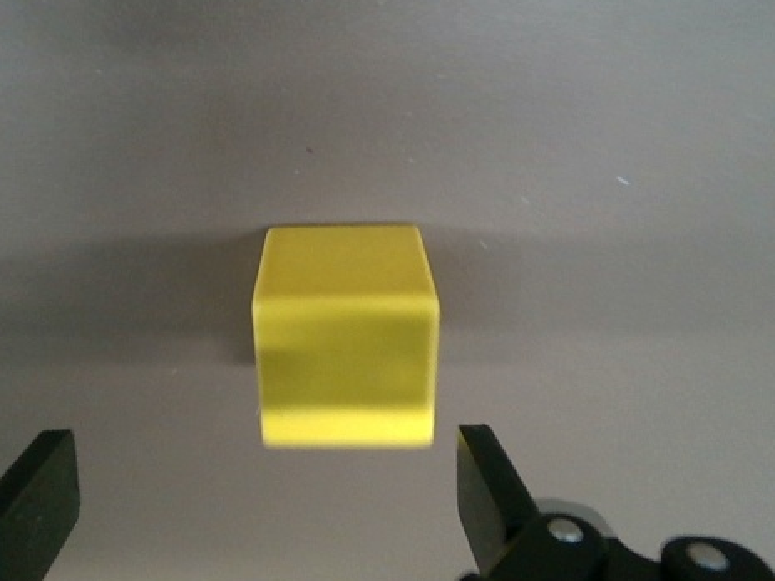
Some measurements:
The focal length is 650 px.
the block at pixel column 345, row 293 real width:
0.05 metres
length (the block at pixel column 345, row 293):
0.07 metres
